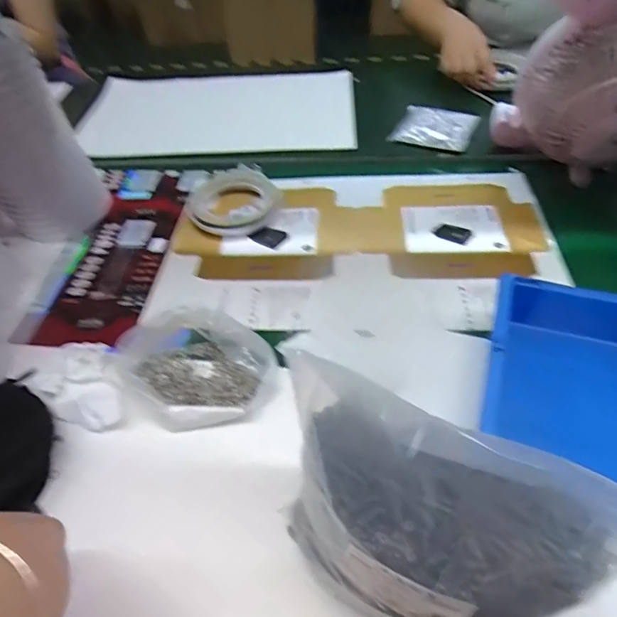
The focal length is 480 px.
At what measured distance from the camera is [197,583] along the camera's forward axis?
37.3cm

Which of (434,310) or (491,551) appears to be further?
(434,310)

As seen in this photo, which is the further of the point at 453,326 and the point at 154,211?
the point at 154,211

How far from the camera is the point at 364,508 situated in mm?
257

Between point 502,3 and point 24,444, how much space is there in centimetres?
100.7

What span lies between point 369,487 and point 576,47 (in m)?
0.581

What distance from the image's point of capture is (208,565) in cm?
38.0

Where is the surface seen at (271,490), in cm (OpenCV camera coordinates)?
(-3.1, 15.6, 41.1)

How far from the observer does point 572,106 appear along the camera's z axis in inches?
23.68

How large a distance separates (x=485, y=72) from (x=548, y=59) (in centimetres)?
26.0

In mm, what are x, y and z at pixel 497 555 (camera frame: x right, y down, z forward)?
(94, 122, 237)

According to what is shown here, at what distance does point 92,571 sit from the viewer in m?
0.378

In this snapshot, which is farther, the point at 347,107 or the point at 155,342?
the point at 347,107

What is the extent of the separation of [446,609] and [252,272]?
43.7 cm

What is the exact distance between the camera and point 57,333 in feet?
1.822

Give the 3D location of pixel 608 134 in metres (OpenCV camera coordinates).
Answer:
(0.365, -0.211, 0.583)

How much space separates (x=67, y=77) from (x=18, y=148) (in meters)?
0.419

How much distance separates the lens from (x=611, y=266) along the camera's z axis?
60.1 cm

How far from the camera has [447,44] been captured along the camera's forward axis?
0.831m

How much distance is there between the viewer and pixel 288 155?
2.492 feet

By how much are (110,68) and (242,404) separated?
1.921 meters

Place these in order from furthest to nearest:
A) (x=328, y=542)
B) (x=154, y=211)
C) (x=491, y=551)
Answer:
(x=154, y=211), (x=328, y=542), (x=491, y=551)

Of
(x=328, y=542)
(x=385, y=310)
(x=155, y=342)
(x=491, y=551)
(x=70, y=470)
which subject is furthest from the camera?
(x=385, y=310)
